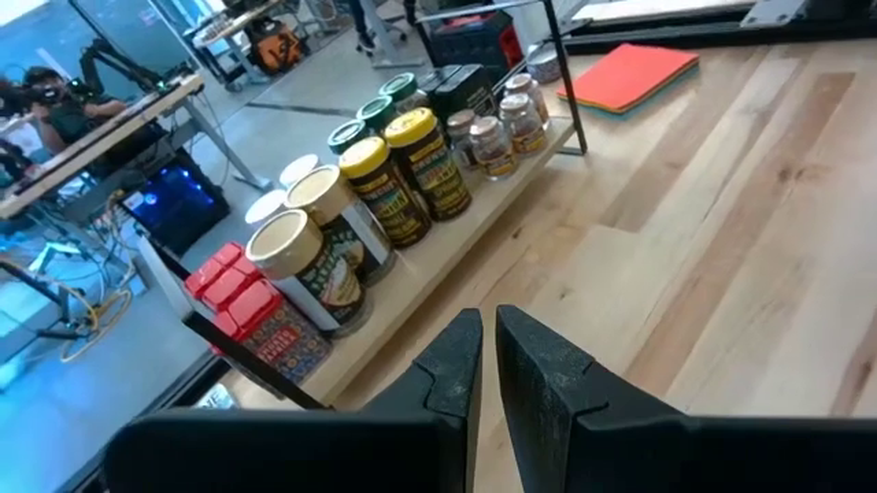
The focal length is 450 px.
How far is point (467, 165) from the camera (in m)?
0.51
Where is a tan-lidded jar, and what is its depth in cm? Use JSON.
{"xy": [291, 254], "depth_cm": 34.6}
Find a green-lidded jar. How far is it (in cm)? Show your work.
Pixel: (351, 132)
Endpoints: (330, 147), (364, 123)
Apparent size = √((364 - 330)² + (147 - 123)²) = 42 px
True size ≈ 4.3 cm
Distance = focal length × true size / apparent size = 450 × 4.3 / 42 = 46.1 cm
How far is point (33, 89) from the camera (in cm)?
249.7
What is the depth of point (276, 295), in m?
0.36
